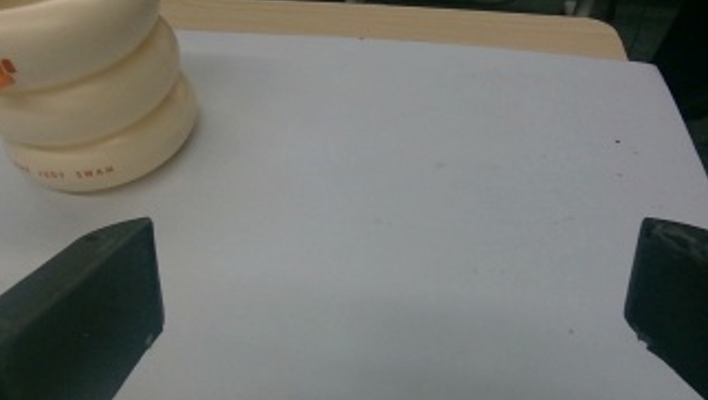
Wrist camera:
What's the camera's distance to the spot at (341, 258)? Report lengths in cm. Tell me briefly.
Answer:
The camera is 22.3 cm from the spot at (341, 258).
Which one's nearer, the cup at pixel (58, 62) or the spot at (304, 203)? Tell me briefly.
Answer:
The cup at pixel (58, 62), by the look of it.
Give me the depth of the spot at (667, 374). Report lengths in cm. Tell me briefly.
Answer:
The depth is 18.4 cm.
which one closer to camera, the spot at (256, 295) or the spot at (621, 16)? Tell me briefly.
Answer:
The spot at (256, 295) is nearer the lens.
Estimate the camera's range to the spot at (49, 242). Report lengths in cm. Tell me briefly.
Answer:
23.2 cm or so.
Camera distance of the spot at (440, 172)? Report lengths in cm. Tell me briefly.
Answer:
25.8 cm, roughly.
